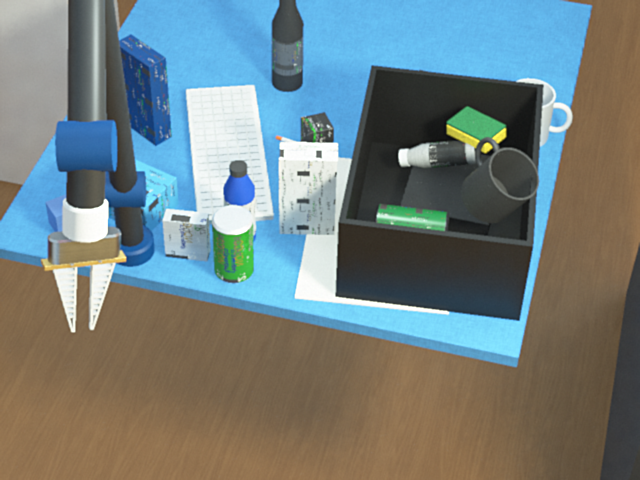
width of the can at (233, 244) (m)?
0.06m
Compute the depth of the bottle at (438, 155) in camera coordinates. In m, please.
2.35m
